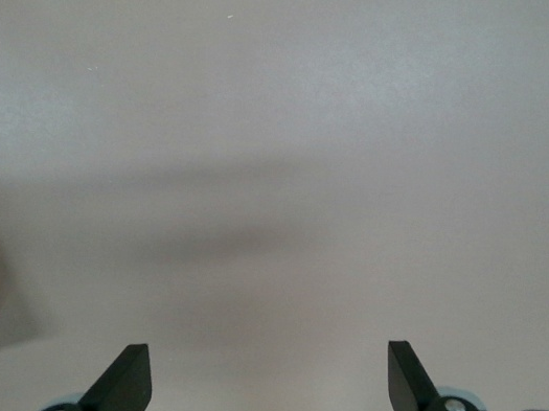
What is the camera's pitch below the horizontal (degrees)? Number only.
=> 77
